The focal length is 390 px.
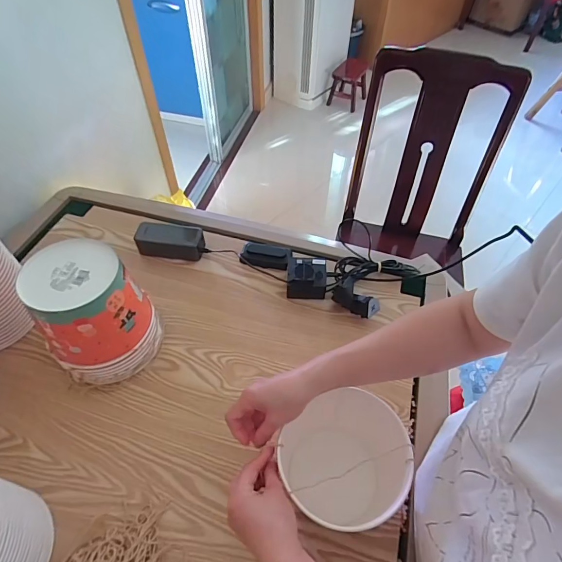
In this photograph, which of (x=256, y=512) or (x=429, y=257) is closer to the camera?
(x=256, y=512)

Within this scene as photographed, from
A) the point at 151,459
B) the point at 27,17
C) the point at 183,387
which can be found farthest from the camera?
the point at 27,17

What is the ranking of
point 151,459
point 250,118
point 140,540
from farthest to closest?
1. point 250,118
2. point 151,459
3. point 140,540

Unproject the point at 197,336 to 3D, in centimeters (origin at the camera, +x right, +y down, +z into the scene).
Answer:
(-15.0, 10.0, 72.0)

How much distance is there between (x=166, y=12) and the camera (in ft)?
6.878

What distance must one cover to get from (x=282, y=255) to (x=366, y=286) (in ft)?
0.606

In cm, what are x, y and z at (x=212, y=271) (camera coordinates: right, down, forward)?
(-13.7, -2.0, 80.8)

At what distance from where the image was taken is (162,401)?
645 millimetres

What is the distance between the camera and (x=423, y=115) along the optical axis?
109.9cm

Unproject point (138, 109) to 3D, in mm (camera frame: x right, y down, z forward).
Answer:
(-532, -646, 1499)

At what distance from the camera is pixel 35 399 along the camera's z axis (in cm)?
64.6

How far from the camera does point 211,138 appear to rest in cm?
221.8

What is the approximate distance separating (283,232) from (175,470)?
53.1 cm

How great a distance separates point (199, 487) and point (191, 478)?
17mm

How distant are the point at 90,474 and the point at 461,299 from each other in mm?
565

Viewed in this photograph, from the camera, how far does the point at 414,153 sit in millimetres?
1197

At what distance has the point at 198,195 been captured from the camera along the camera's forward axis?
216.0 cm

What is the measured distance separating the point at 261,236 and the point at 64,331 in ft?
1.455

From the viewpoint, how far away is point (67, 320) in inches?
21.07

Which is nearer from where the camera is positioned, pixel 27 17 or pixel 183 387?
pixel 183 387

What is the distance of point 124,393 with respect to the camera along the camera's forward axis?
2.143ft

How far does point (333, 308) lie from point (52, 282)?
46.4 cm

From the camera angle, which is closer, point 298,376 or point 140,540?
point 298,376
